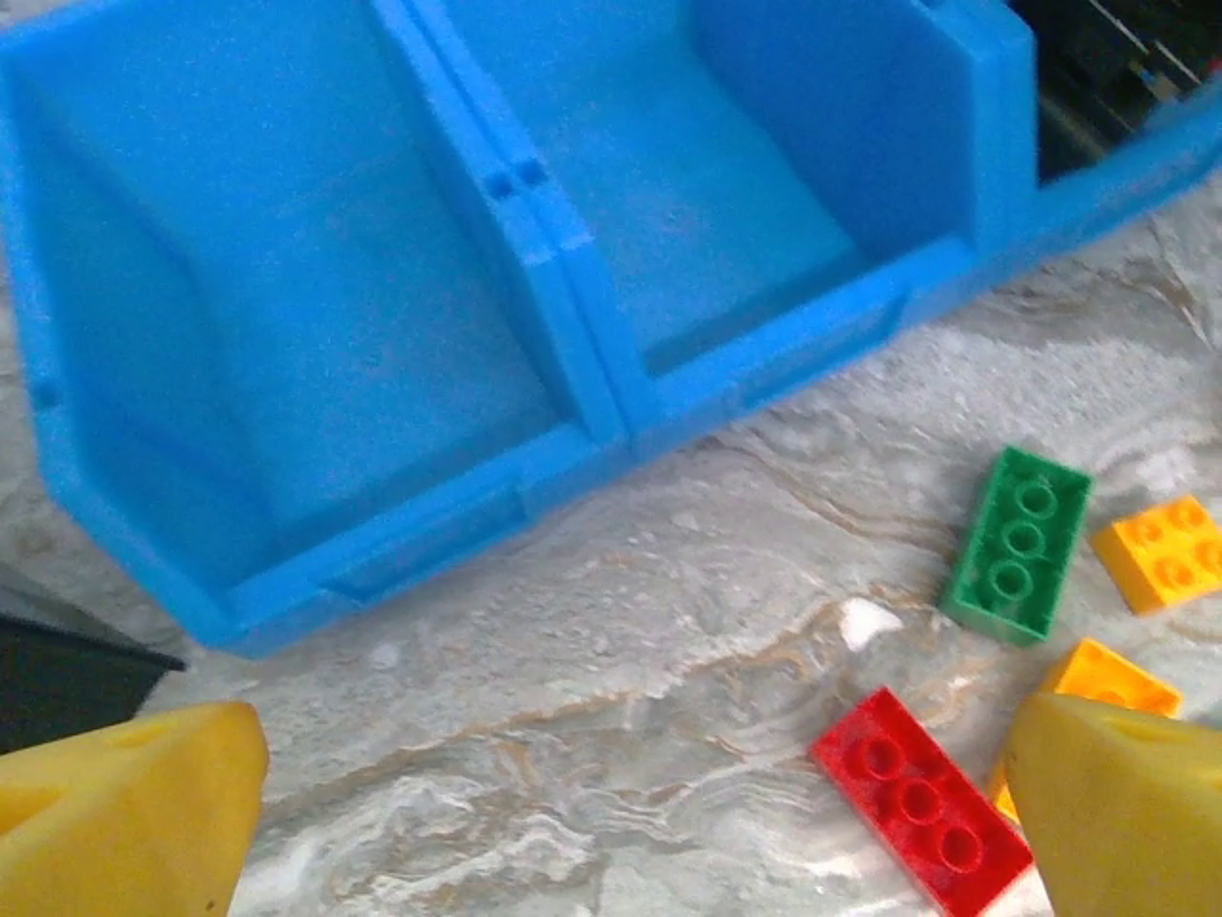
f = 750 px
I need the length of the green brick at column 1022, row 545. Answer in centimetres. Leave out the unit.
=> 6.7
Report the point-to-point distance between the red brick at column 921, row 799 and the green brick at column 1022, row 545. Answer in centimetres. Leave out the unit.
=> 9.5
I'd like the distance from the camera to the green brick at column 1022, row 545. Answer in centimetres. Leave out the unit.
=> 26.4
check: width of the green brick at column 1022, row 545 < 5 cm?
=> yep
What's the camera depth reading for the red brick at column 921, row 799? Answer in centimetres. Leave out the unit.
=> 23.2
